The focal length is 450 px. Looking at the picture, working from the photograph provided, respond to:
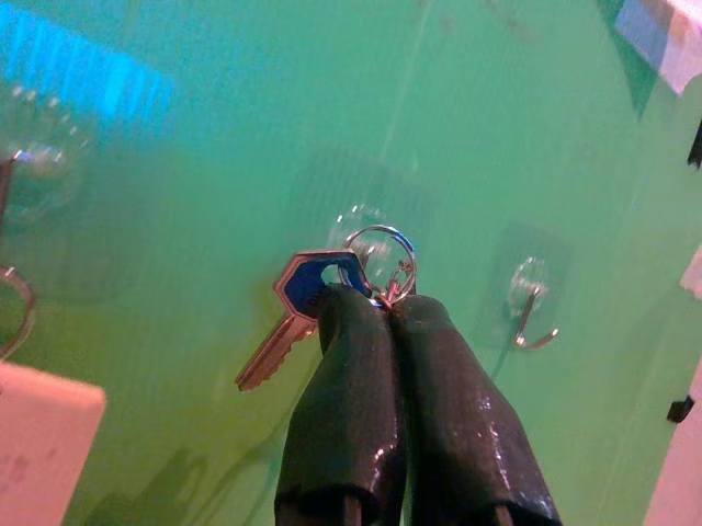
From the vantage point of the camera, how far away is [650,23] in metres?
0.213

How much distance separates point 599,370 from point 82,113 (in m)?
0.276

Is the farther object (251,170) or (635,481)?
(635,481)

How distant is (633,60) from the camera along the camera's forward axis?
21.3cm

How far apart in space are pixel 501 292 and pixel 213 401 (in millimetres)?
125

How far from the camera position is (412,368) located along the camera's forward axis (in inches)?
2.85

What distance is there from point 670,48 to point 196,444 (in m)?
0.282

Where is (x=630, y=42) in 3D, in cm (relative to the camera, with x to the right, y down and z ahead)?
(12.9, -10.4, 20.8)

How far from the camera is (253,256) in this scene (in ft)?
0.416

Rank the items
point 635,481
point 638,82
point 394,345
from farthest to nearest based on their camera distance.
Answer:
point 635,481 → point 638,82 → point 394,345

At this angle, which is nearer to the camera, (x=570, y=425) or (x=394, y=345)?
(x=394, y=345)

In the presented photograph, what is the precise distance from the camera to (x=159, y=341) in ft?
0.388

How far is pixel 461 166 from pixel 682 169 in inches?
7.25

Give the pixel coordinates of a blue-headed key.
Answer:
(318,286)

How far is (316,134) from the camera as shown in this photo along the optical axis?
0.131 meters

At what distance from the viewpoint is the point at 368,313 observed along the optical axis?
8.7 cm

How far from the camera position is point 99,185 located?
0.104 m

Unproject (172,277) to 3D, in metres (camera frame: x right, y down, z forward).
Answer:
(-0.047, 0.003, 0.116)

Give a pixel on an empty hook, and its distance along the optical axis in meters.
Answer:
(529, 309), 0.207 meters
